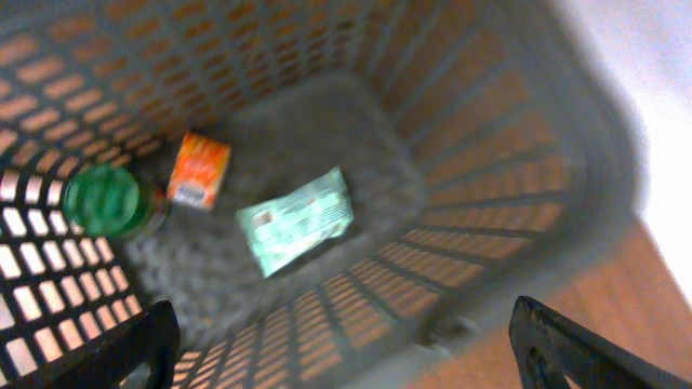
Tell me, which is closer to the gripper's fingertips: the basket at (448, 80) or the green round lid?
The basket

In this photo, which way must the basket at (448, 80) travel vertically to reach the pale green packet: up or down?
Down

Tell me: right or left, which direction moves the gripper toward the orange box at (205, 152)?
Left

